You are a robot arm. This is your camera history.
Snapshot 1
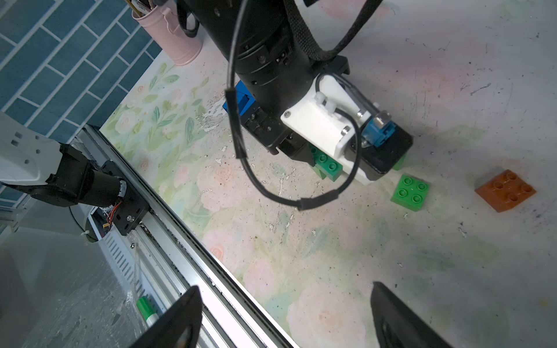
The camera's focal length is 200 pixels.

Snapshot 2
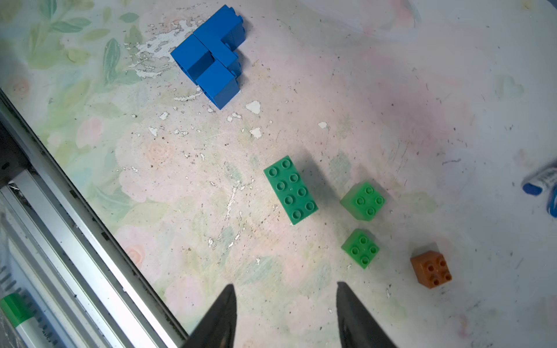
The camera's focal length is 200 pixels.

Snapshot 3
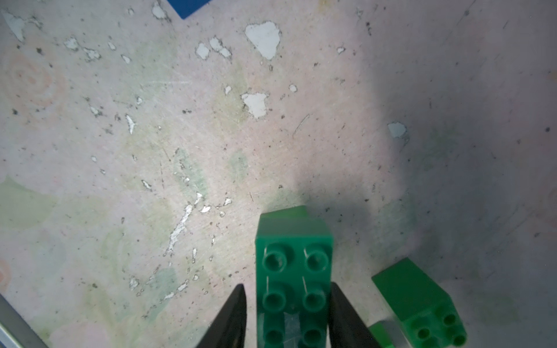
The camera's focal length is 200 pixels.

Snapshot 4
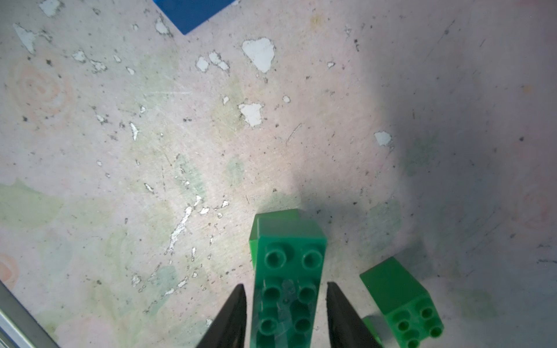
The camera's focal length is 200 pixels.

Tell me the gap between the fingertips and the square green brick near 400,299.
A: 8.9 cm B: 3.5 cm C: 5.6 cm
A
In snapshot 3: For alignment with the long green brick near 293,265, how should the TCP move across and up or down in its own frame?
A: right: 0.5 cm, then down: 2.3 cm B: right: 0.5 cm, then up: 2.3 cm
B
